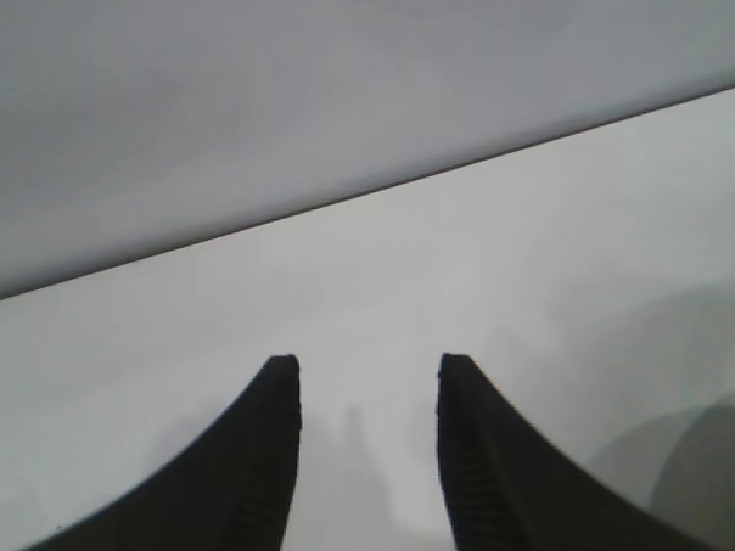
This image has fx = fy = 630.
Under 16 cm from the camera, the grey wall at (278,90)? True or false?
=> False
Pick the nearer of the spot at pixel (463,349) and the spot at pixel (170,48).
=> spot at pixel (170,48)
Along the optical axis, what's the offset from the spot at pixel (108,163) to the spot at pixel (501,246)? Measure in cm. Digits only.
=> 6.5
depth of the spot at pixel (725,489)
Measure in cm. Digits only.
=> 29.3
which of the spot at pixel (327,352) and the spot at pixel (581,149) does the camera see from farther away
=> spot at pixel (581,149)
